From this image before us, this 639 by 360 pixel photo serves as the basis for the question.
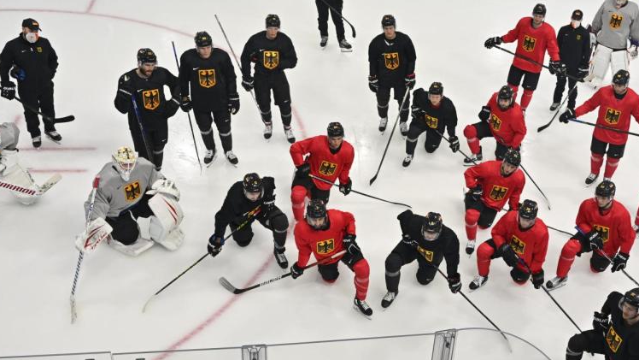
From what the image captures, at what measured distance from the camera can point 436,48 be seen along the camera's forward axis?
817 cm

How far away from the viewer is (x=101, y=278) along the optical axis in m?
5.09

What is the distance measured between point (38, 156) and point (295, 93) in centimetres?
245

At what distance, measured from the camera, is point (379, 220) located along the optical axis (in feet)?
18.6

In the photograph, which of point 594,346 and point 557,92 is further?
point 557,92

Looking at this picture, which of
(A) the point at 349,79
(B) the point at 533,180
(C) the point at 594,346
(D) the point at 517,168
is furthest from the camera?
(A) the point at 349,79

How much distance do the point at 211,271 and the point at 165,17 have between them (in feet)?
14.4

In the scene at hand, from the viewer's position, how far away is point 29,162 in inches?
247

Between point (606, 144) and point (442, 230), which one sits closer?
point (442, 230)

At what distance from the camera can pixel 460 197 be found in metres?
5.94

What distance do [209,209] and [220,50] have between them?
1.28 metres

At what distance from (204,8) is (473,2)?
3.38 meters

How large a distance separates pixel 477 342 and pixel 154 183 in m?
2.65

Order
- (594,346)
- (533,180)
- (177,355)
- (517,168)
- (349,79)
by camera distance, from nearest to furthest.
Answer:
(177,355) → (594,346) → (517,168) → (533,180) → (349,79)

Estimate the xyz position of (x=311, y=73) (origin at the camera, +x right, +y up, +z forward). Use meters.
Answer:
(-0.08, 1.11, 7.62)

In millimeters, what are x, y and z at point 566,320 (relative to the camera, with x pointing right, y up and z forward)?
(1681, -953, 4832)

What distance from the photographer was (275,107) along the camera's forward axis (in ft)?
23.3

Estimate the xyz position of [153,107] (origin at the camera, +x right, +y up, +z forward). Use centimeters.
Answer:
(-128, 56, 565)

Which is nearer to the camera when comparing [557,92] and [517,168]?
[517,168]

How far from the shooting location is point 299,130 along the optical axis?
676cm

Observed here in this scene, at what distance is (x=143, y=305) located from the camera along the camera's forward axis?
4.87 m

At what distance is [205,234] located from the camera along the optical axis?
5.49 m

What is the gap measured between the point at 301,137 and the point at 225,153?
2.51ft
